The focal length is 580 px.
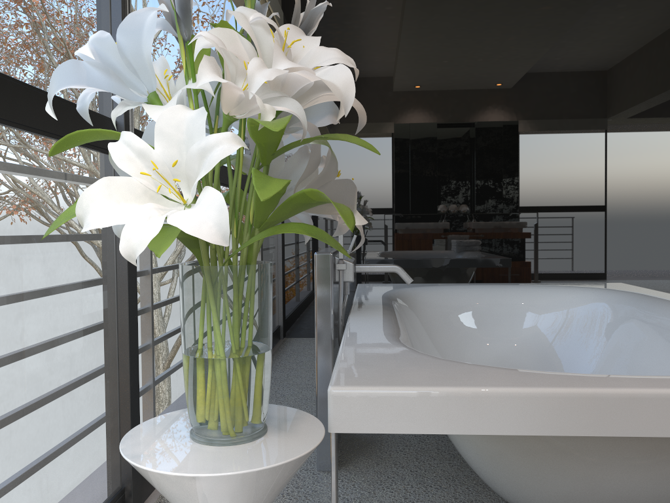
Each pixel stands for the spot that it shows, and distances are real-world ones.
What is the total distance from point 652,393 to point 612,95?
11.6 ft

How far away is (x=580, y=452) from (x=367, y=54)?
3396 millimetres

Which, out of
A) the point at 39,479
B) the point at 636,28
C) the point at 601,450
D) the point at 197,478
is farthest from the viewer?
the point at 636,28

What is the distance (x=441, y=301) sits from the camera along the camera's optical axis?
108 inches

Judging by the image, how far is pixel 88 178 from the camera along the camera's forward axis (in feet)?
11.5

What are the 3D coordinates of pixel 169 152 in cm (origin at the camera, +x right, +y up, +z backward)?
(-21, 12, -74)

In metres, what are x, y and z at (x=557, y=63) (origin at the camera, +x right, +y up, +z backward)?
(1.54, 1.26, -4.03)

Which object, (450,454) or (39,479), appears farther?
(450,454)

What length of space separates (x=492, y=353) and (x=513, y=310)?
0.23m

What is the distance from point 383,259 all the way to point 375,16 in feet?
5.63

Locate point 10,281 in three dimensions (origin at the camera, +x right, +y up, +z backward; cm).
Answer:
(-110, -12, -196)

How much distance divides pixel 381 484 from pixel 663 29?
376 cm

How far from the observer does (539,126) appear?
405 centimetres

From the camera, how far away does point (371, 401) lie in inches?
41.1

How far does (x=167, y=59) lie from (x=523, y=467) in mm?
2353

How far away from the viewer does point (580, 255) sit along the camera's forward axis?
13.3 feet

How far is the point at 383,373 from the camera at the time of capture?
1145 mm

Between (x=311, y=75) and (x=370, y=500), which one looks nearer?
(x=311, y=75)

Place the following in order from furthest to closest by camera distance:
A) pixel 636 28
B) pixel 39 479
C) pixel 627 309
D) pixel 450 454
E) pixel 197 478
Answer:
pixel 636 28 → pixel 627 309 → pixel 450 454 → pixel 39 479 → pixel 197 478

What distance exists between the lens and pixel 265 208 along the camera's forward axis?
33.7 inches

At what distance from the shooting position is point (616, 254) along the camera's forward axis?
4.04 metres

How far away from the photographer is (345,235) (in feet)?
13.7

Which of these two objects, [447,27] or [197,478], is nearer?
[197,478]
